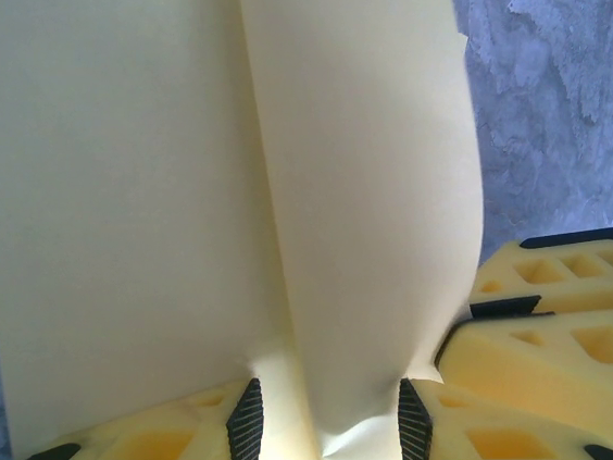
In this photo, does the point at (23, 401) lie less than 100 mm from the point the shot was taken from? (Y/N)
Y.

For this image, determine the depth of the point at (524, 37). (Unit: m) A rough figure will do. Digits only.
0.13

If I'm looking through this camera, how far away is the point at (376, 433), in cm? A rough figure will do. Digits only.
10

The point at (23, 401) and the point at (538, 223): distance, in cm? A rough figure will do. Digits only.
20

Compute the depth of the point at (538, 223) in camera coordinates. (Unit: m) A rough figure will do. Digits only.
0.19

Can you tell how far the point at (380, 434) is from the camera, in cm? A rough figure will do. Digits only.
10

